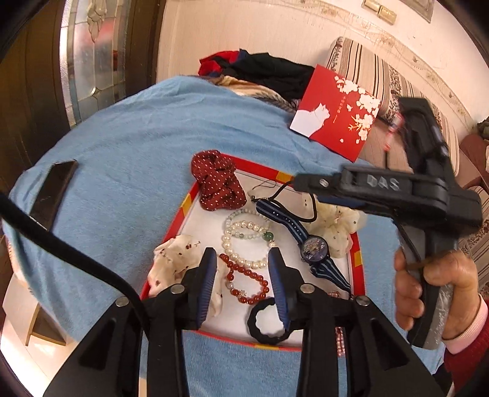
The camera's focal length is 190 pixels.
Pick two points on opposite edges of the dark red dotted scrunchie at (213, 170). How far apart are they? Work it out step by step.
True size ≈ 8.7 cm
Opposite edges: (208, 150), (225, 208)
Size in the image = √((225 - 208)² + (208 - 150)²) = 60 px
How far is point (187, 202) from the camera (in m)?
0.23
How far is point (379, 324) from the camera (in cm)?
4.7
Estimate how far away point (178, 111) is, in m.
0.43
